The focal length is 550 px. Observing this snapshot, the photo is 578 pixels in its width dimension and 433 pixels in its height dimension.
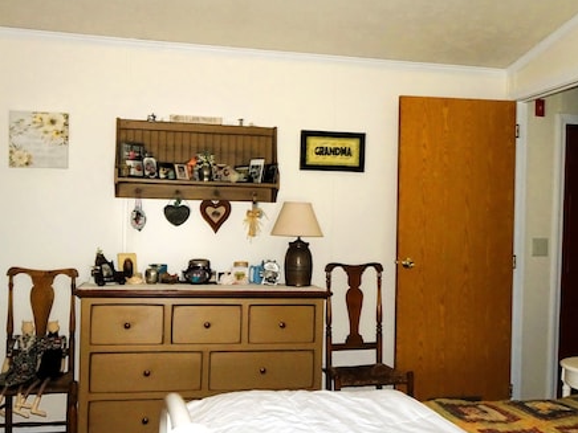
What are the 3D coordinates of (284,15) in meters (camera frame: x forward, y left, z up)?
(2.98, 0.03, 1.08)

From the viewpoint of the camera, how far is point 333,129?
3.51 meters

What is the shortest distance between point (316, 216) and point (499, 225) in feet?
3.88

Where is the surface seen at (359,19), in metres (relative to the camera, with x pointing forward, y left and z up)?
(3.04, -0.39, 1.08)

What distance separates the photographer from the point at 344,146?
3503mm

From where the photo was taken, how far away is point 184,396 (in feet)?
9.26

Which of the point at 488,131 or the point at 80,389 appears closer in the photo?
the point at 80,389

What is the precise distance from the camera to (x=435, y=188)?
3458mm

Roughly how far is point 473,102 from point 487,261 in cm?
101

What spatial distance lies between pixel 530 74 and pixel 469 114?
1.50 feet

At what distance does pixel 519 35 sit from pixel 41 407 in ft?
11.6

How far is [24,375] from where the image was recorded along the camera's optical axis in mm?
2747

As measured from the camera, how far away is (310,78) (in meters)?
3.48

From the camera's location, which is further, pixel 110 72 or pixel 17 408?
pixel 110 72

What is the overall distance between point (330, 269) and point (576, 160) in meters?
1.97

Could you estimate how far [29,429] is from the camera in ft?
10.0

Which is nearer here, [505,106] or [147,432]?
[147,432]

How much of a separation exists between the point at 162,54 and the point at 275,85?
2.31 ft

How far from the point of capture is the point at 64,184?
316cm

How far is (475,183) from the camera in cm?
351

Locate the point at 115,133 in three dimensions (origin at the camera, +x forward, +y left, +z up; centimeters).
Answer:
(320, 102, 49)
